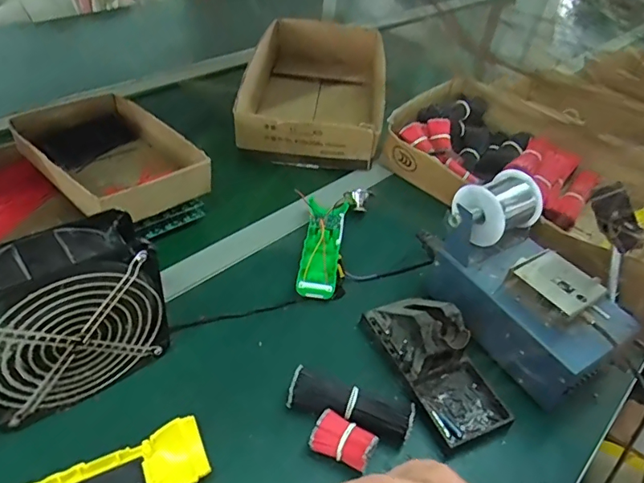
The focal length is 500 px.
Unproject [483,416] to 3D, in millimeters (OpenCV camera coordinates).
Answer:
(152, 165, 472)

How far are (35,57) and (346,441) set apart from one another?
44.74 inches

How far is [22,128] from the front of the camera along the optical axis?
606 mm

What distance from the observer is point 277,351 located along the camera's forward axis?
20.12 inches

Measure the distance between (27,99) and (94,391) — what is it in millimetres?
968

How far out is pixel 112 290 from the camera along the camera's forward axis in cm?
38.7

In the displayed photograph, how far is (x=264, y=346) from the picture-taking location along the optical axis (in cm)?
51.0

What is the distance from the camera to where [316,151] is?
28.80 inches

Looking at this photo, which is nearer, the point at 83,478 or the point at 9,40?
the point at 83,478

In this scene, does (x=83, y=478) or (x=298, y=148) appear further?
(x=298, y=148)

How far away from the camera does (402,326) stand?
0.484 m

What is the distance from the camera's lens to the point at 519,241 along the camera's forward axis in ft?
1.898

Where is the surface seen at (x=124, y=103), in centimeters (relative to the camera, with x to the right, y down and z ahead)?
(-26.6, -18.6, 67.8)

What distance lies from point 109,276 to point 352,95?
0.654 metres

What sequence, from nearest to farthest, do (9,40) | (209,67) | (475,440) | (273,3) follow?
(475,440) → (209,67) → (9,40) → (273,3)

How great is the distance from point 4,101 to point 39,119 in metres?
0.648

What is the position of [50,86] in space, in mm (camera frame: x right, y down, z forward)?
(-637, -364, 1177)

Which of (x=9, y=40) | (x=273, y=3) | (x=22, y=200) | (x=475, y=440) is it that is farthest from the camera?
(x=273, y=3)

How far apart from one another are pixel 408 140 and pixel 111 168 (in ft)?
1.342

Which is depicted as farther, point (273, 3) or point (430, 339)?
point (273, 3)

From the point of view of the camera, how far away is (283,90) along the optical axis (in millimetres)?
989

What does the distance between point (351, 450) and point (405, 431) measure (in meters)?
0.052

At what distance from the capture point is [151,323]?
0.436 meters
